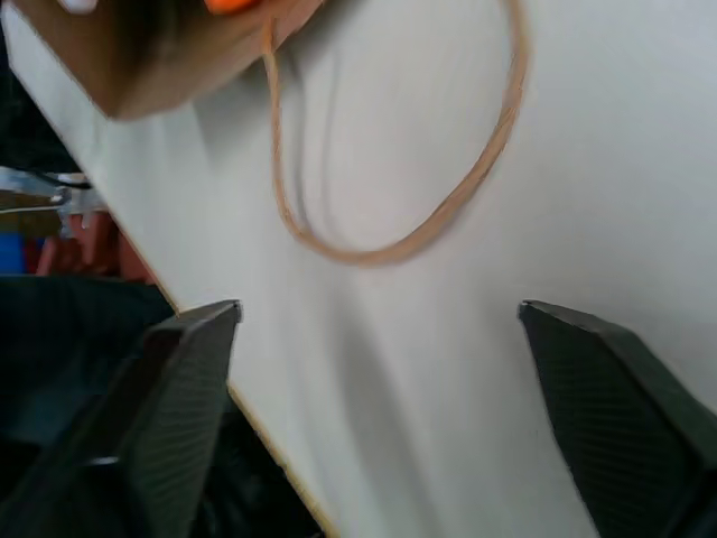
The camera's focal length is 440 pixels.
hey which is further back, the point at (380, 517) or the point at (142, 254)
The point at (142, 254), it's more distant.
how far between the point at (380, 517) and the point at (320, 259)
Somewhere around 8.6 centimeters.
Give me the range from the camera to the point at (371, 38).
About 14.5 centimeters from the camera.
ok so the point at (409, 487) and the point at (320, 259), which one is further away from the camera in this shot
I'd go with the point at (320, 259).
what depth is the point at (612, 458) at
6.9 centimeters, roughly.
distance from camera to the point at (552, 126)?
10.4 centimeters or so.
